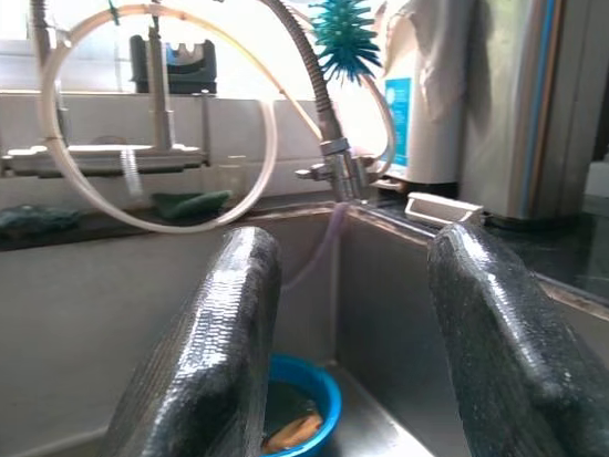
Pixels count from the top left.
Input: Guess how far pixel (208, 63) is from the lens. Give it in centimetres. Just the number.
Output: 50.3
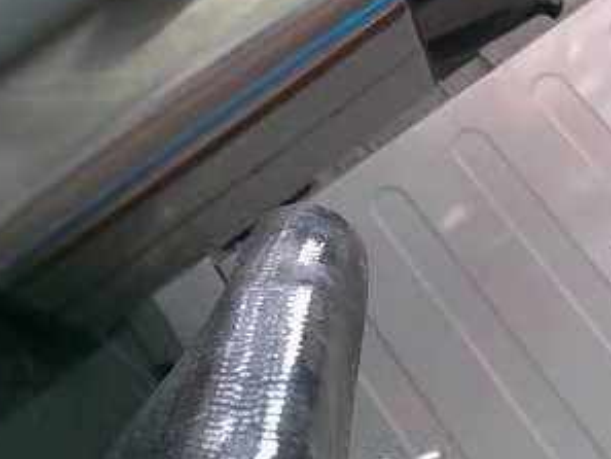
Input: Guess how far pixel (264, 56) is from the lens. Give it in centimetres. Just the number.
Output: 37.4
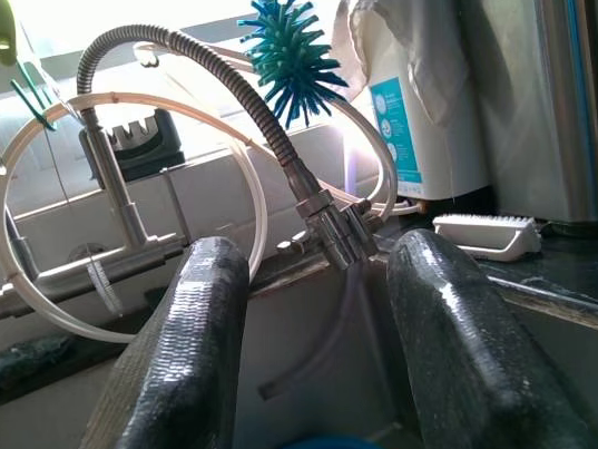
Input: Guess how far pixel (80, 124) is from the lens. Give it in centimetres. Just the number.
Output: 36.9
